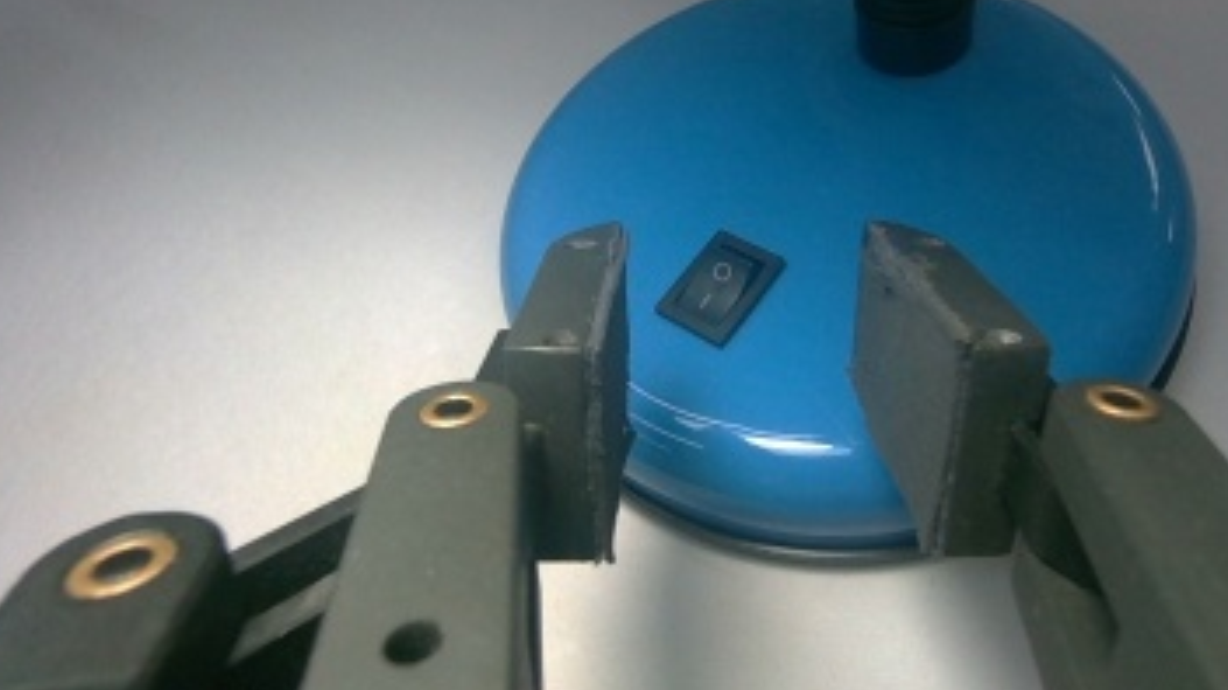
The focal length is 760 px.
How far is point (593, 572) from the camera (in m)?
0.14
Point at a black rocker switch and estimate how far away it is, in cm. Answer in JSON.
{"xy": [708, 302], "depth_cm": 13.7}
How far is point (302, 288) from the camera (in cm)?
19.2
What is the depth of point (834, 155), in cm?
15.1
